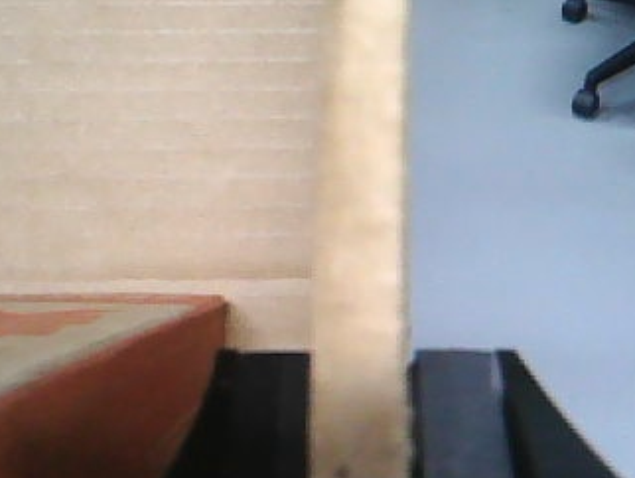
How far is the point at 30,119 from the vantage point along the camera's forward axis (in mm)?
272

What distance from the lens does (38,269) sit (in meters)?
0.266

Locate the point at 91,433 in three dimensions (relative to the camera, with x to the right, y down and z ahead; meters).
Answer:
(-0.040, 0.035, 0.183)

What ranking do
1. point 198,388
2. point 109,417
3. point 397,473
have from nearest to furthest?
point 397,473
point 109,417
point 198,388

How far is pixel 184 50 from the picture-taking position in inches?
10.56

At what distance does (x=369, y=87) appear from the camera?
0.294 ft

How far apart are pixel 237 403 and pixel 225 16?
7.39 inches

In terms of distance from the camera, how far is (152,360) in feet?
0.685

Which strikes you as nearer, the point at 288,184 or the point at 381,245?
the point at 381,245

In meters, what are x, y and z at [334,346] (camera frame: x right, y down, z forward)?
(0.002, 0.009, 0.086)

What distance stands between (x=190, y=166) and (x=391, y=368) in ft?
0.628

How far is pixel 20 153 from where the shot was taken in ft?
0.895

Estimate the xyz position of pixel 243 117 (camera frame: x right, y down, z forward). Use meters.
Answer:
(-0.020, -0.033, 0.268)

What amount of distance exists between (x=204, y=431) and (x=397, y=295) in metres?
0.023

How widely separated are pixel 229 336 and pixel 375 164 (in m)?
0.180

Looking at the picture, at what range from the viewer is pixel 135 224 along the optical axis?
10.58 inches

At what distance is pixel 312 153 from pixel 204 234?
1.46 inches

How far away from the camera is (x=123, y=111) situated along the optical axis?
27.1 cm

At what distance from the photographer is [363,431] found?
0.084 m

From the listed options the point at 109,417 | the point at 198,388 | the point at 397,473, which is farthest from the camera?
the point at 198,388

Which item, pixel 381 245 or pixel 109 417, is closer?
pixel 381 245

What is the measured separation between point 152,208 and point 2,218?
0.137ft

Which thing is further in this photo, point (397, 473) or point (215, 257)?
point (215, 257)
